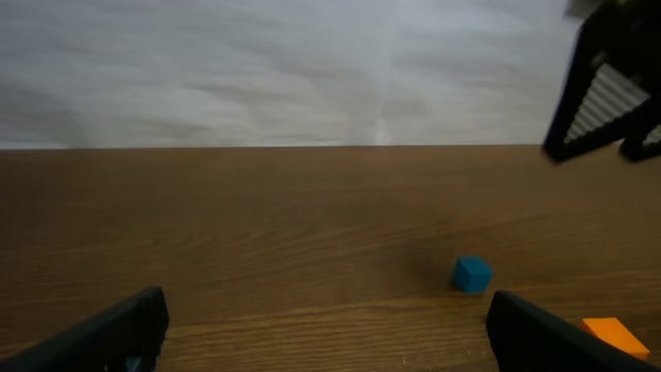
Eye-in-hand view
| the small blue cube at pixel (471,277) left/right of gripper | Right. |
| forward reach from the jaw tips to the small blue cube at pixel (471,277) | 197mm. |
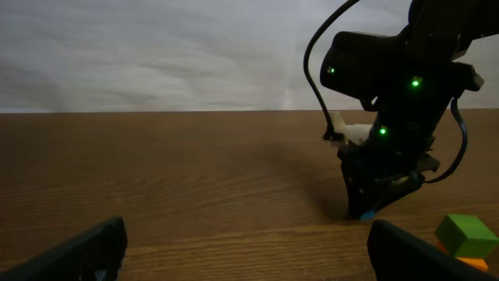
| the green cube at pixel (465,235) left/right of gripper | Right. |
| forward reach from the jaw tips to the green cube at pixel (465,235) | 95mm. |
